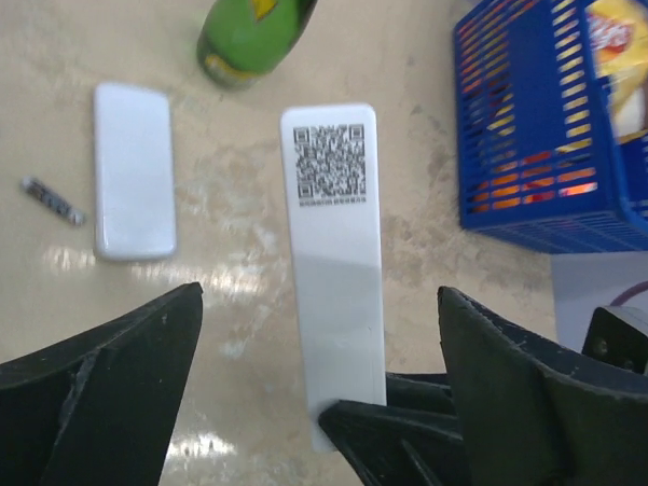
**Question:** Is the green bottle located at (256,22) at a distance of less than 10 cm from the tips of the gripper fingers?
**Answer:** No

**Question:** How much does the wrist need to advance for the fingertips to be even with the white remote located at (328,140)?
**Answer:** 43 mm

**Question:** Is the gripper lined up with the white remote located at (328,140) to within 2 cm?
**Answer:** No

